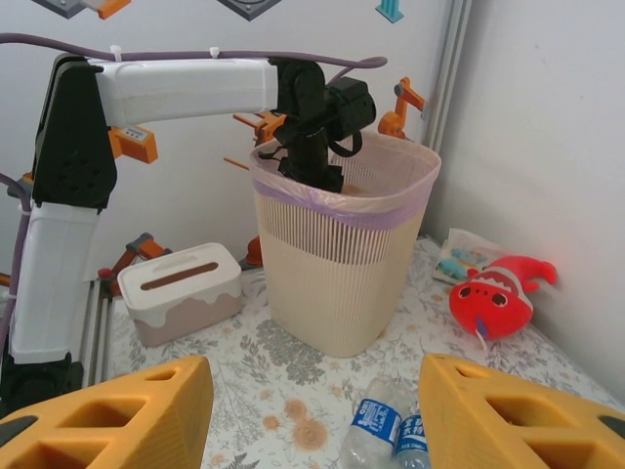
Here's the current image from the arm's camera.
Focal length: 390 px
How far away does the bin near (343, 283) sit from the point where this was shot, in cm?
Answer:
52.9 cm
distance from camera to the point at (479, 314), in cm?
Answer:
62.9 cm
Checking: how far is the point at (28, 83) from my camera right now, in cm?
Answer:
56.5 cm
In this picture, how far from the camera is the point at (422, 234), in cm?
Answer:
104.5 cm
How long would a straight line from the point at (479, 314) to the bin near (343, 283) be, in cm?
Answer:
26.0 cm
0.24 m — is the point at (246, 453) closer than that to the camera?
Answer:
no
